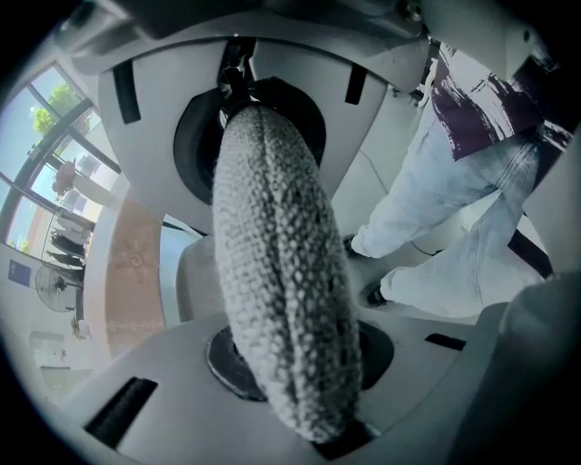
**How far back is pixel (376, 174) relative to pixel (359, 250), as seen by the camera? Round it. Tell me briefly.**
23 cm.

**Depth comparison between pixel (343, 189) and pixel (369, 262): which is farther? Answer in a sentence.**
That's pixel (343, 189).

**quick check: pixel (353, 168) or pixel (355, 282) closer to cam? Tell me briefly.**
Should be pixel (355, 282).

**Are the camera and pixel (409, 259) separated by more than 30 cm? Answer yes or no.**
yes

